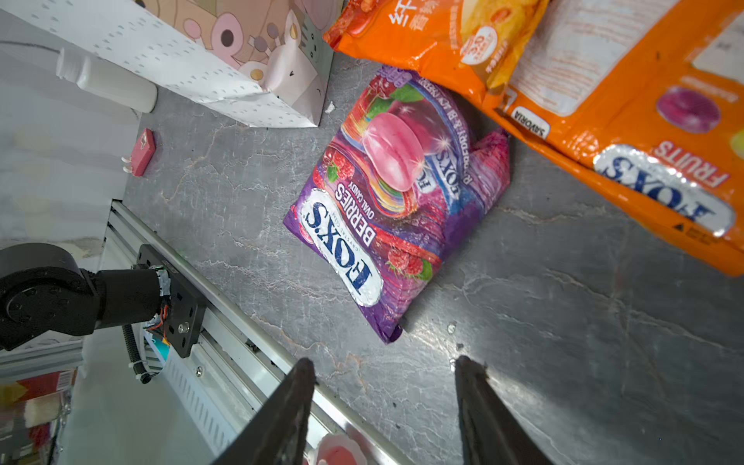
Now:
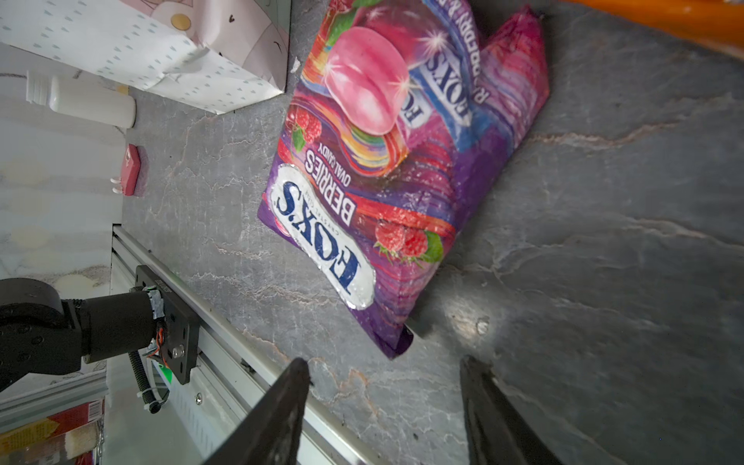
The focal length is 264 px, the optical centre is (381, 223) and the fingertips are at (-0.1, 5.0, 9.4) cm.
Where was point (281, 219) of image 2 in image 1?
[307, 230]
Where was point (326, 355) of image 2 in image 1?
[328, 341]
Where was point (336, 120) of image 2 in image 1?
[367, 170]
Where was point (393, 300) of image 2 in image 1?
[394, 302]
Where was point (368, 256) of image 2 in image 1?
[379, 269]
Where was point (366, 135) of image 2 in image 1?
[390, 188]
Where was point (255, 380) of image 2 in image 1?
[258, 357]
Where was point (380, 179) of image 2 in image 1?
[396, 220]
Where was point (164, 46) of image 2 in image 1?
[235, 84]
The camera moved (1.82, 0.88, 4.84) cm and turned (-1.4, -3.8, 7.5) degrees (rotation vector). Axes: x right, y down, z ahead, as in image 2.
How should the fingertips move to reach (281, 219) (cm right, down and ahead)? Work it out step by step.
Same point in image 1: (307, 230)
Lens distortion: small
With the camera's turn undone = (307, 230) rotated by (1.4, 3.8, -7.5) degrees = (327, 232)
Parallax in x = 327 - 281 = 46 px
Pixels from centre = 327 - 381 = -54 px
Depth = (focal length * move right - pixels from centre * move ahead) / parallax = (264 * 1.82 - (-54) * 4.84) / 46 = (480.48 - (-261.36)) / 46 = 741.84 / 46 = 16.1 cm
Right of the camera = (x - centre x) * depth / focal length = (281 - 381) * 16.1 / 264 = -6.1 cm
Down from the camera = (y - centre y) * depth / focal length = (219 - 223) * 16.1 / 264 = -0.2 cm
Offset = (right, down, depth) - fingertips = (-6.1, -0.2, 16.1) - (-0.1, 5.0, 9.4) = (-6.0, -5.2, 6.7) cm
If I closed now, would that point be between the fingertips? no
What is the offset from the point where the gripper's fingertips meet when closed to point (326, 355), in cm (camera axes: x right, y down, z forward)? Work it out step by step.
Same point in image 1: (328, 341)
Lens distortion: small
With the camera's turn undone = (328, 341) rotated by (1.4, 3.8, -7.5) degrees = (361, 337)
Parallax in x = 361 - 326 = 35 px
Pixels from centre = 361 - 381 = -20 px
Depth = (focal length * move right - pixels from centre * move ahead) / parallax = (264 * 1.82 - (-20) * 4.84) / 35 = (480.48 - (-96.8)) / 35 = 577.28 / 35 = 16.5 cm
Right of the camera: about -3.5 cm
Down from the camera: about 7.8 cm
Offset = (right, down, depth) - fingertips = (-3.5, 7.8, 16.5) - (-0.1, 5.0, 9.4) = (-3.4, 2.8, 7.1) cm
If I closed now, would that point be between the fingertips? no
